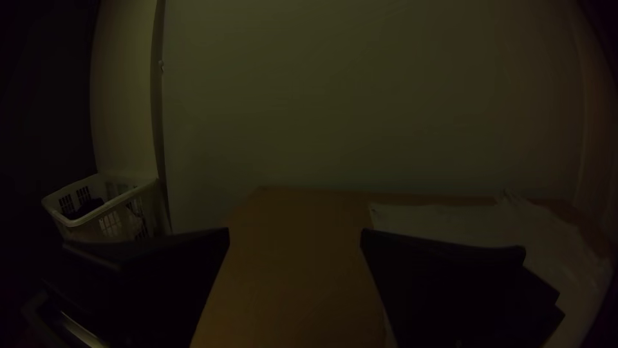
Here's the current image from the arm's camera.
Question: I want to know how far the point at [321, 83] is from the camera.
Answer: 0.531m

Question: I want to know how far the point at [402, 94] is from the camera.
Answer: 0.499m

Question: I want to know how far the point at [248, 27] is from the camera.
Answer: 0.517m

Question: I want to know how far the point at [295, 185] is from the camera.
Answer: 0.615m

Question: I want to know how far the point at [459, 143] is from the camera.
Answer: 0.496m

